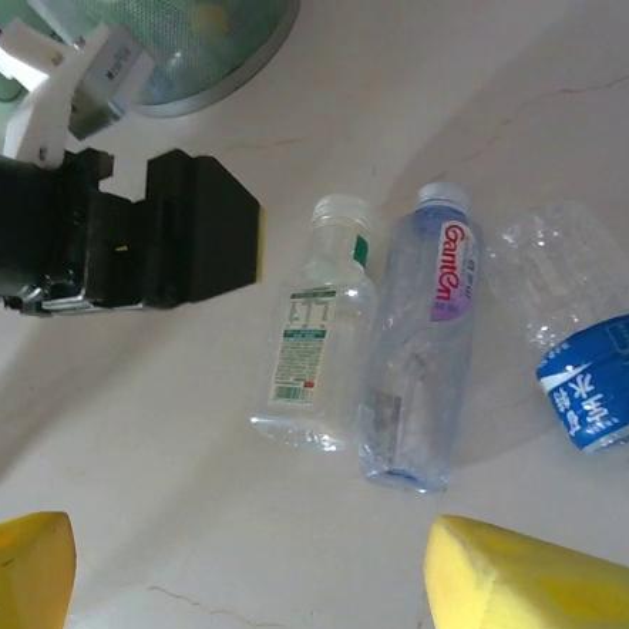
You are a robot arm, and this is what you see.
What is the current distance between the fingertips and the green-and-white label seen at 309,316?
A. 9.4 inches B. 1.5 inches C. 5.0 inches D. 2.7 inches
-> A
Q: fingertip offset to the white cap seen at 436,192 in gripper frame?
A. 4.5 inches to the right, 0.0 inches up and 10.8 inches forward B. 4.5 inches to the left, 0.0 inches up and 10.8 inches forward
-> A
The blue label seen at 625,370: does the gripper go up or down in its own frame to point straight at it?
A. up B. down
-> B
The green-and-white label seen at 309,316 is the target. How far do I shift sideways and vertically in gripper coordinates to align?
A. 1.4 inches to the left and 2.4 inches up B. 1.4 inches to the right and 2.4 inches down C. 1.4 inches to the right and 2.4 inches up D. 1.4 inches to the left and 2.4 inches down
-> B
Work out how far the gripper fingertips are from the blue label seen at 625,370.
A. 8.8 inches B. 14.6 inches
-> A
